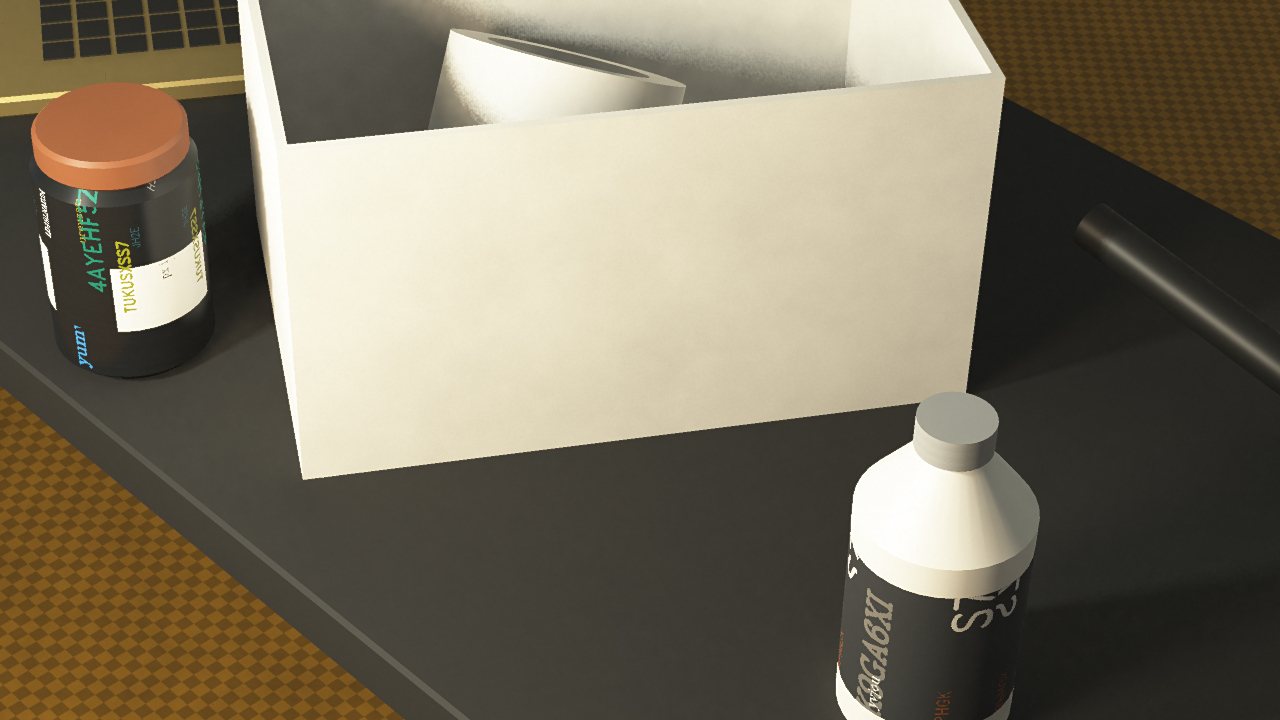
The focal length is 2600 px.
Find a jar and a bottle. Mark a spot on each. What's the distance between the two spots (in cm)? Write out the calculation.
Jar: at (122, 229), depth: about 111.7 cm
Bottle: at (937, 573), depth: about 94.4 cm
Difference in the image plane: about 35.7 cm
Depth difference = 111.7 - 94.4 = 17.3 cm
Total distance = sqrt(difference in the image plane^2 + depth difference^2) = sqrt(35.7^2 + 17.3^2) = 39.7 cm
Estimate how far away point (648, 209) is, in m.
1.074
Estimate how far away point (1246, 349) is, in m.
1.125
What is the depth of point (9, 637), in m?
1.956
